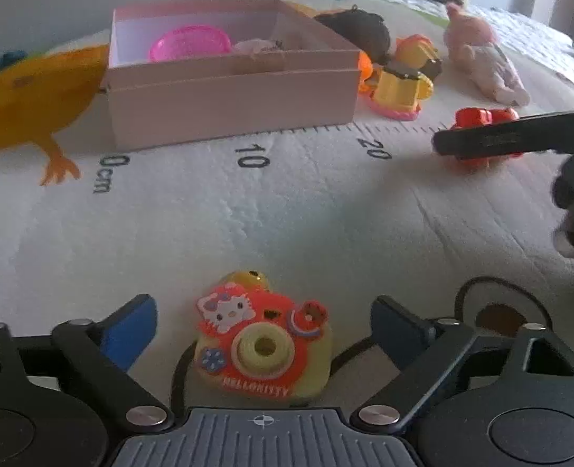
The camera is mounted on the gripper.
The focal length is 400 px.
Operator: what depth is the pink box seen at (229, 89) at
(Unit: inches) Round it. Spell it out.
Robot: Eleven inches.
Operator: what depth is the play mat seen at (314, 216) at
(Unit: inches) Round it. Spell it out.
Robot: Ten inches.
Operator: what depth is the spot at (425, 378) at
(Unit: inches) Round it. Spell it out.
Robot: Three inches.
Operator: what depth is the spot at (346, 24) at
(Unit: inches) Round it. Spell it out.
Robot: Fifteen inches.
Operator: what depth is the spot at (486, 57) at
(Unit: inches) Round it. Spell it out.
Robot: Seventeen inches.
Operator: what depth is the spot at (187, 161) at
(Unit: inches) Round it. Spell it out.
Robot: Eleven inches.
